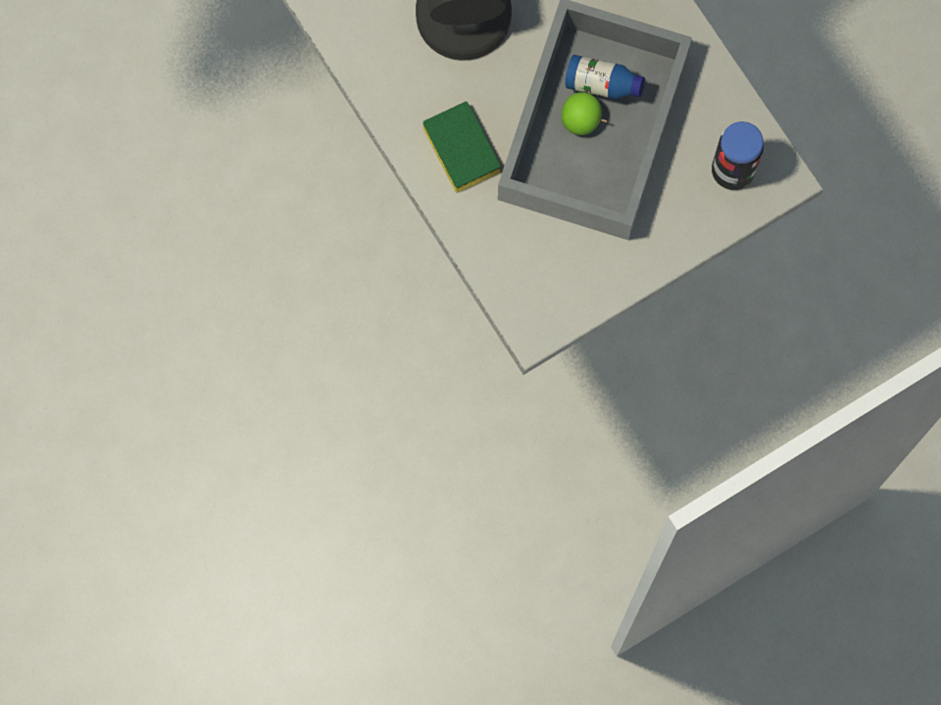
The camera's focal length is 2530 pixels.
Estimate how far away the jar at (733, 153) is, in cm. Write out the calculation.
Real size ≈ 6.2 cm
Endpoints: (716, 148), (758, 162)
Apparent size = √((758 − 716)² + (162 − 148)²) = 44 px
Distance from the camera = focal length × real size ÷ apparent size = 2530 × 6.2 ÷ 44 = 356.5 cm
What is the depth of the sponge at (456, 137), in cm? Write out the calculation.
Real size ≈ 11.8 cm
Endpoints: (443, 111), (479, 181)
Apparent size = √((479 − 443)² + (181 − 111)²) = 79 px
Distance from the camera = focal length × real size ÷ apparent size = 2530 × 11.8 ÷ 79 = 377.9 cm
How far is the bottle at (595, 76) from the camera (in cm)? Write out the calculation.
Real size ≈ 11.4 cm
Endpoints: (566, 70), (643, 87)
Apparent size = √((643 − 566)² + (87 − 70)²) = 79 px
Distance from the camera = focal length × real size ÷ apparent size = 2530 × 11.4 ÷ 79 = 365.1 cm
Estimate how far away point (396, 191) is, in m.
4.636
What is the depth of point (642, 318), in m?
4.580
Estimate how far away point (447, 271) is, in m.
4.601
